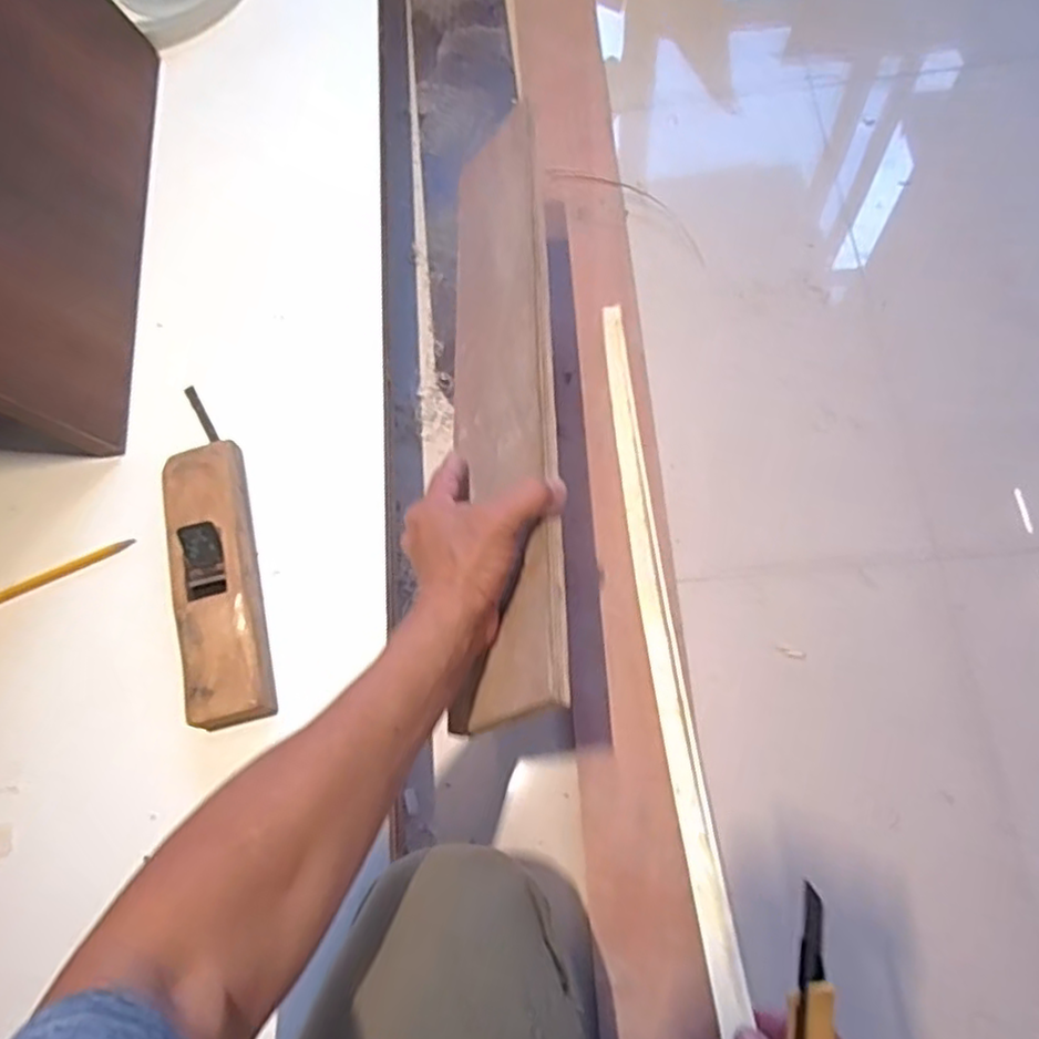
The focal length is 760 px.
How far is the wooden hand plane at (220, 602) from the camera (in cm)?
62.2
